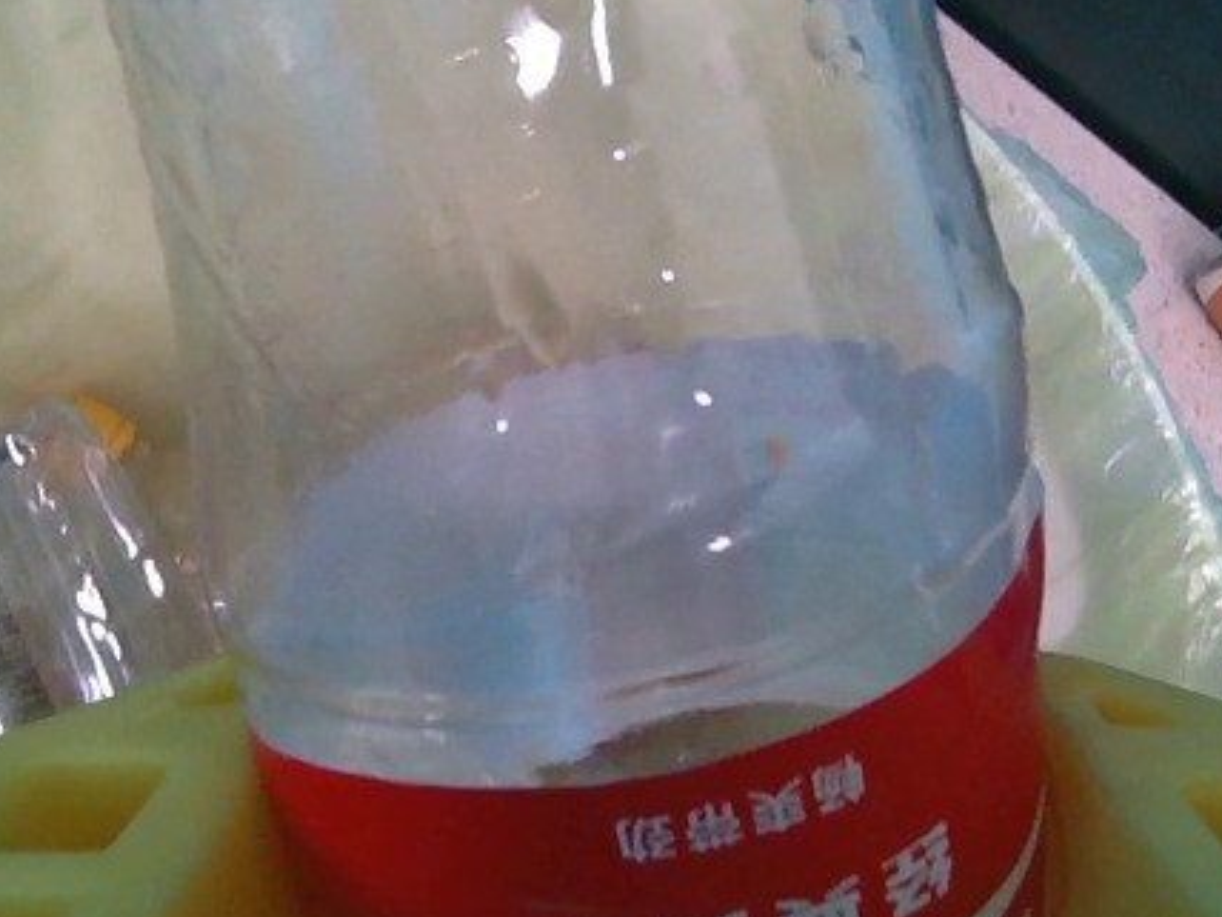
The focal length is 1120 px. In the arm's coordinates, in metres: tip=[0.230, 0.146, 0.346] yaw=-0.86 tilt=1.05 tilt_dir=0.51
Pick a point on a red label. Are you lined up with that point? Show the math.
Red label: pixel (869, 847)
Where the gripper would land if it went straight down: (682, 704)
Error right in the picture: about 0.000 m
Error up in the picture: about -0.013 m
Picture right, in the arm's axes = (cos(yaw), sin(yaw)) = (cos(-0.86), sin(-0.86)) = (0.652, -0.758)
Picture up, in the arm's axes = (-sin(yaw), cos(yaw)) = (0.758, 0.652)
Move = error right * picture right + error up * picture up = 0.000 * (0.652, -0.758) + (-0.013) * (0.758, 0.652) = (-0.010, -0.008) m
New position = tip + move = (0.230, 0.146) + (-0.010, -0.008) = (0.220, 0.138) m
Length of the move = sqrt((-0.010)^2 + (-0.008)^2) = 0.013 m
Lined up (within 0.02 m)? 0.013 < 0.02, so yes
